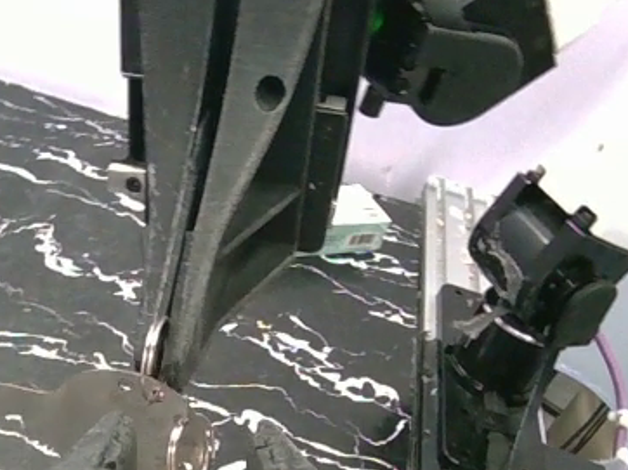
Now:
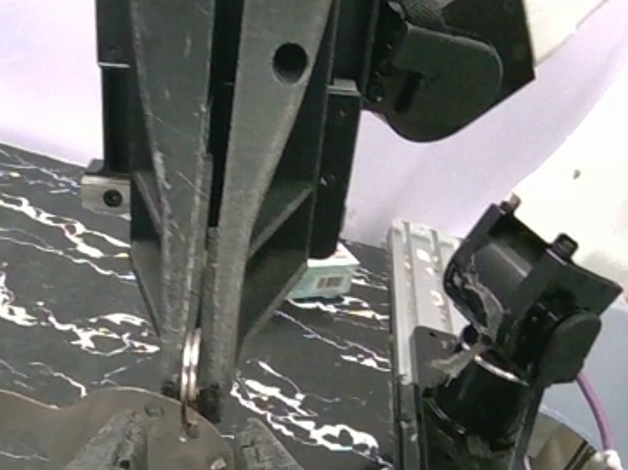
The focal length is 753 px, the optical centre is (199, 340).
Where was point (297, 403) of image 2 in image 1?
[324, 355]
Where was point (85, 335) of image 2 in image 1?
[127, 286]
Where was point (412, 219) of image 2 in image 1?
[447, 176]
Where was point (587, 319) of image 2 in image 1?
[603, 288]
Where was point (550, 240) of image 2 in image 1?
[571, 211]
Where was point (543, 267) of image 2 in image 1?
[563, 237]
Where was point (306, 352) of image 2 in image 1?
[335, 307]
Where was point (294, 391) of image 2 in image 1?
[322, 344]
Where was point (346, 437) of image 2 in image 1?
[369, 390]
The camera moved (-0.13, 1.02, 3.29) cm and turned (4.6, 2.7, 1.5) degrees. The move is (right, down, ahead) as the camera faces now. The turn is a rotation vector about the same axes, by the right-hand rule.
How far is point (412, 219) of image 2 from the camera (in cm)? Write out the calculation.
In image 1: (447, 176)
Lens distortion: small
Corrected for the turn = (447, 176) rotated by (-4.6, -2.7, -1.5) degrees = (402, 234)
Parallax in y = 234 - 219 = 15 px
Pixels from centre = 234 - 340 = -106 px
Depth = (focal length · move down - pixels from centre · move ahead) / parallax = (753 · 1.02 - (-106) · 3.29) / 15 = (768.06 - (-348.74)) / 15 = 1116.8 / 15 = 74.5 cm
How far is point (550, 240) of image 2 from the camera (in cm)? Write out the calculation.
In image 1: (571, 211)
Lens distortion: small
Corrected for the turn = (571, 211) rotated by (-4.6, -2.7, -1.5) degrees = (522, 266)
Parallax in x = 522 - 550 = -28 px
Pixels from centre = 522 - 199 = 323 px
Depth = (focal length · move right - pixels from centre · move ahead) / parallax = (753 · (-0.13) - 323 · 3.29) / (-28) = (-97.89 - 1062.67) / (-28) = -1160.56 / (-28) = 41.4 cm
